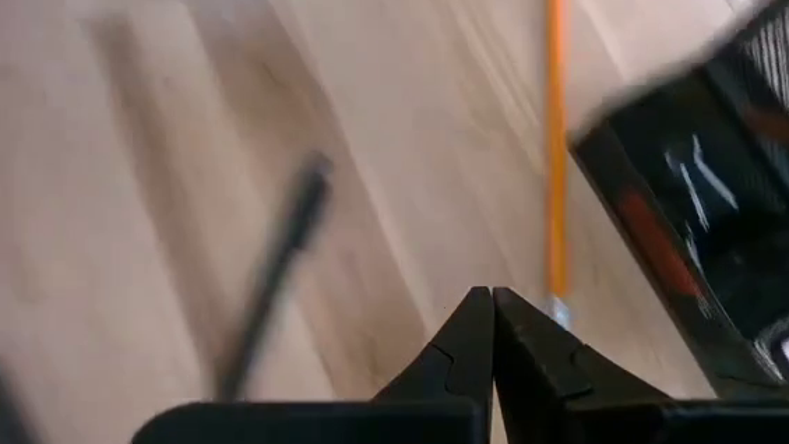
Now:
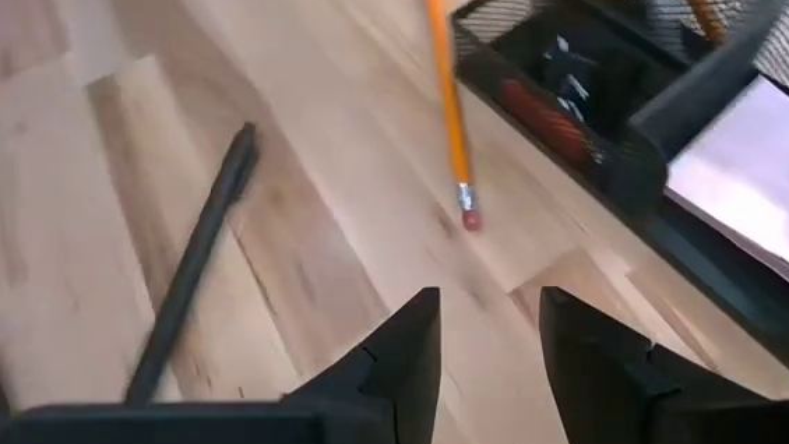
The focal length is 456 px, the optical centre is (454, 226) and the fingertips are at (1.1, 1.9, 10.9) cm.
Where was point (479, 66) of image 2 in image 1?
[602, 152]
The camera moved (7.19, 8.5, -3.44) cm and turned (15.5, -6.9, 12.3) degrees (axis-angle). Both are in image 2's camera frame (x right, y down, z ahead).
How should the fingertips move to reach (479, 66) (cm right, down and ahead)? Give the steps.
Same point in image 1: (602, 152)
Lens distortion: small
With the camera's turn undone = (602, 152) rotated by (-15.5, 6.9, -12.3) degrees = (656, 238)
Shift in x = 656 − 479 = 177 px
Pixels from centre = 656 − 454 = 202 px
Depth = (focal length × move right − pixels from centre × move ahead) / shift = (456 × 7.19 − 202 × (-3.44)) / 177 = (3278.64 − (-694.88)) / 177 = 3973.52 / 177 = 22.4 cm
Right of the camera = (x − centre x) × depth / focal length = (479 − 454) × 22.4 / 456 = 1.2 cm
Down from the camera = (y − centre y) × depth / focal length = (66 − 226) × 22.4 / 456 = -7.9 cm
Offset = (right, down, depth) − fingertips = (1.2, -7.9, 22.4) − (1.1, 1.9, 10.9) = (0.1, -9.8, 11.5) cm
Would the fingertips close on that exact spot? no
